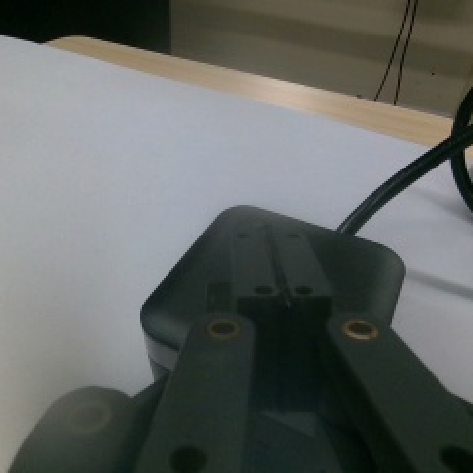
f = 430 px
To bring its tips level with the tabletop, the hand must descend 6.4 cm.
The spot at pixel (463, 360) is 0.0 cm above the tabletop.
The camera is 14.4 cm above the tabletop.
